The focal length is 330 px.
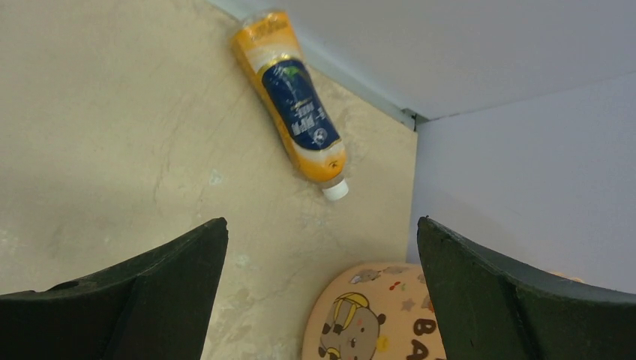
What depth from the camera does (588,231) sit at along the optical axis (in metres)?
0.391

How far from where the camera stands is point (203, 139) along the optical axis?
0.327 metres

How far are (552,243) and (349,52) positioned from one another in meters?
0.365

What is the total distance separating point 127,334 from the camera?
0.245 ft

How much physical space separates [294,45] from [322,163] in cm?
12.6

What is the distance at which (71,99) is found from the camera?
25.9cm

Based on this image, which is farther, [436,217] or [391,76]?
[436,217]

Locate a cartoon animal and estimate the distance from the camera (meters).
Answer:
(349, 322), 0.332 meters

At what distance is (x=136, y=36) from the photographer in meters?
0.293

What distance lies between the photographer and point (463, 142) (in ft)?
1.794

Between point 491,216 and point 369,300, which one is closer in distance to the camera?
point 369,300

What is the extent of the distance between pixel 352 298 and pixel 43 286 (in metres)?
0.269

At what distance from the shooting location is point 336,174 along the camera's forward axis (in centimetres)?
38.2

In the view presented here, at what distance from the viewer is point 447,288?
11.0 cm

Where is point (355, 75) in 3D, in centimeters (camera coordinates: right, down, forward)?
(4.7, -16.3, 48.4)

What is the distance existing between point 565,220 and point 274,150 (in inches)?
14.90

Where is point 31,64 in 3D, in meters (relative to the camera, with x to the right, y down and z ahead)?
(-0.222, -0.091, 0.244)

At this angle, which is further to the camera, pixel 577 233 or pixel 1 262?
pixel 577 233
